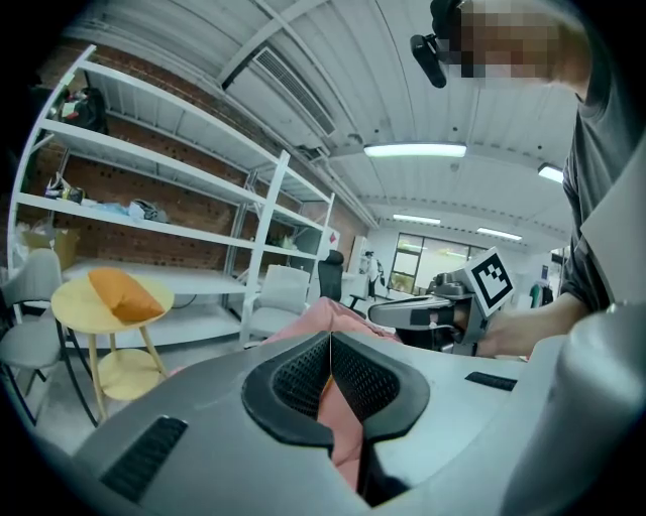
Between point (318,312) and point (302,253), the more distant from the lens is point (302,253).
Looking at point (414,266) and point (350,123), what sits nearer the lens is point (350,123).
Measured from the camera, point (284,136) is 1.9 meters away.
